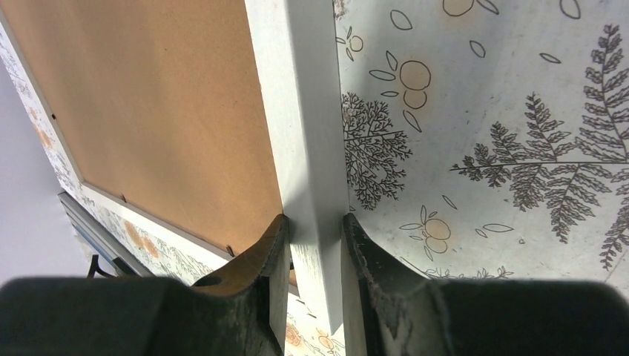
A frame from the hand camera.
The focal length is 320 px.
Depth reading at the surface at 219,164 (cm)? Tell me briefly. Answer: Around 17.6 centimeters.
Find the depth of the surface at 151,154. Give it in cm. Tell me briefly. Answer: The depth is 22.4 centimeters.
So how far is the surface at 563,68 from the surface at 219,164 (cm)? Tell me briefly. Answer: Straight line: 15.1 centimeters.
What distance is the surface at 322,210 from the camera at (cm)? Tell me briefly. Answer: I'd estimate 13.3 centimeters.
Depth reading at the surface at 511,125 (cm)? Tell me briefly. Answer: About 9.6 centimeters from the camera.
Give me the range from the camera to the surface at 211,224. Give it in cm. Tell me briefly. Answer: Looks like 21.0 centimeters.
